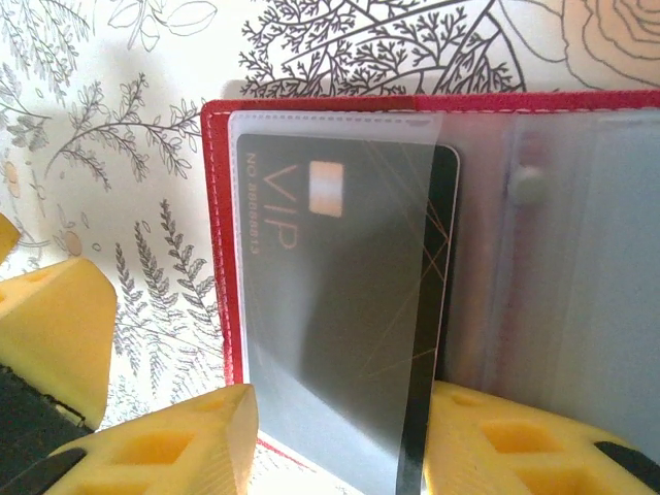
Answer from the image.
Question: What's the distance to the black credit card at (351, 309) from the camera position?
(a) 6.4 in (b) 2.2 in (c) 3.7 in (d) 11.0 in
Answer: c

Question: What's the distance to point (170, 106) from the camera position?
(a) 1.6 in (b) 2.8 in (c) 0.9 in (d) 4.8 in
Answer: d

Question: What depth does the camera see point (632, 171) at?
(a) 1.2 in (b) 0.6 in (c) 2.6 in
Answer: c

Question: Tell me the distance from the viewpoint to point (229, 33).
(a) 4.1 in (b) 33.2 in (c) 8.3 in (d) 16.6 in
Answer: a

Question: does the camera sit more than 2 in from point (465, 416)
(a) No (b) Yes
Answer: b

